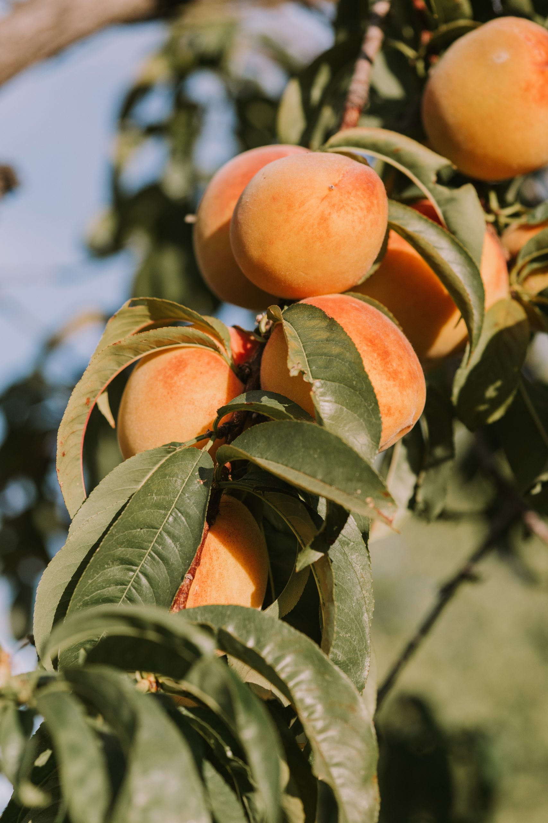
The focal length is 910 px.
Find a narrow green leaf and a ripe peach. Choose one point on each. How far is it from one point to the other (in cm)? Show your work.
Narrow green leaf: at (88, 538), depth ≈ 35.4 cm
Ripe peach: at (375, 359), depth ≈ 36.4 cm
Difference in the image plane ≈ 13.3 cm
Depth difference = 36.4 - 35.4 = 1.0 cm
Total distance = sqrt(difference in the image plane^2 + depth difference^2) = sqrt(13.3^2 + 1.0^2) = 13.3 cm
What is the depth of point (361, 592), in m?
0.346
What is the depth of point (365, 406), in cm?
33.3
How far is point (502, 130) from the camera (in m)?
0.476
